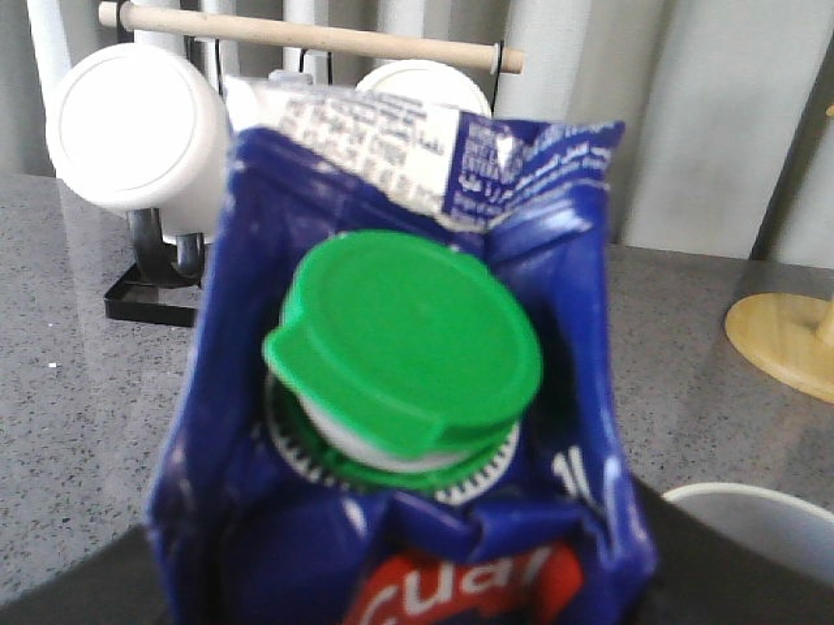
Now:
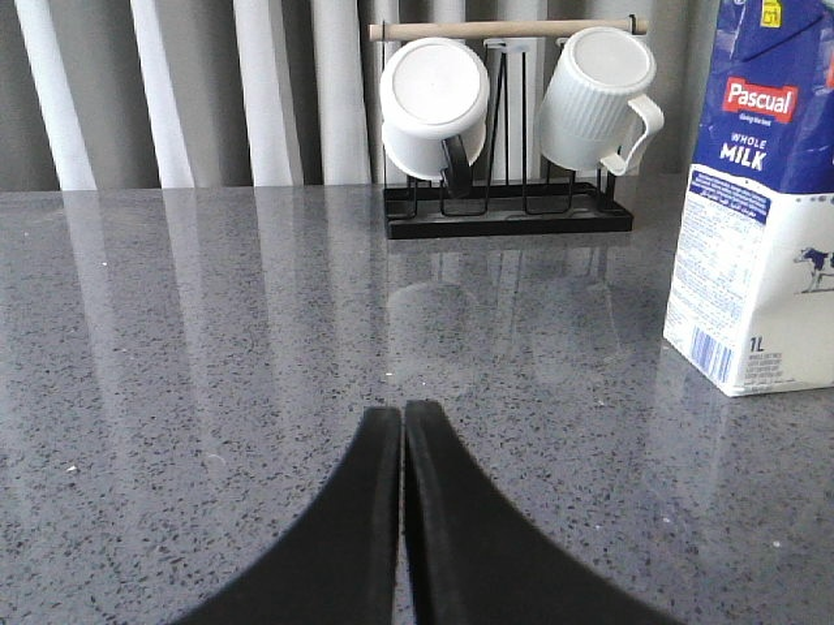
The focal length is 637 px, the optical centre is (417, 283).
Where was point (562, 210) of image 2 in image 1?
hidden
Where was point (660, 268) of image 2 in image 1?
hidden
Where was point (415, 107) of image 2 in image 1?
[77, 157]
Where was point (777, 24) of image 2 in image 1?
hidden
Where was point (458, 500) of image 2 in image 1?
on the gripper
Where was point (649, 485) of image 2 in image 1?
out of view
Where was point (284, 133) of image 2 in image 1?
hidden
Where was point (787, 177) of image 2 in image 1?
out of view
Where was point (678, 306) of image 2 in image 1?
out of view
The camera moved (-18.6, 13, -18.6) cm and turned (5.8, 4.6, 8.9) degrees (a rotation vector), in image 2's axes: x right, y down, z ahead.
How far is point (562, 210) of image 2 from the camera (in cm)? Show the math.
In image 1: hidden, so can't triangulate
Depth ≈ 61.6 cm
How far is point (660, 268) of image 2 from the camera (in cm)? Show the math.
In image 1: hidden, so can't triangulate
Depth ≈ 49.3 cm
